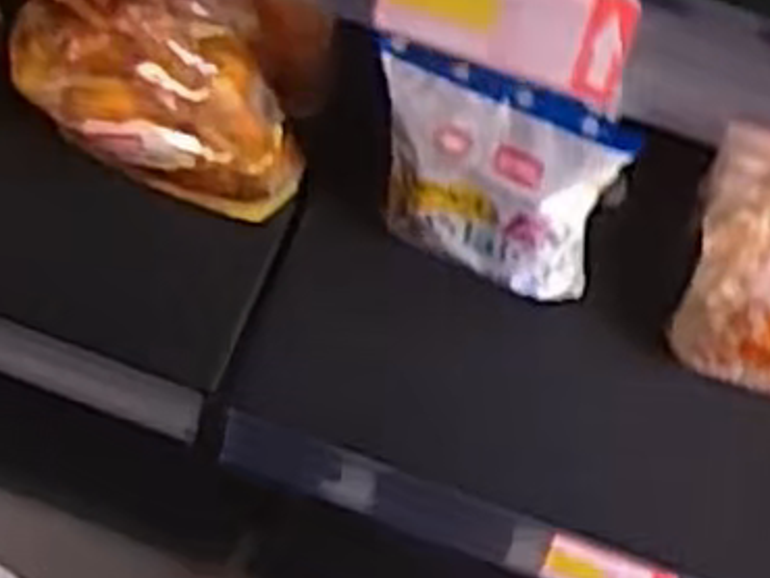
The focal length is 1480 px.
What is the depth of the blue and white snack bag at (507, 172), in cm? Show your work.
Edges: (376, 48), (639, 149)
Physical size: about 19.8 cm
Size in the image = sqrt((639 - 376)^2 + (149 - 48)^2) = 282 px
Distance from the camera = focal length * physical size / size in the image = 1480 * 19.8 / 282 = 103.9 cm
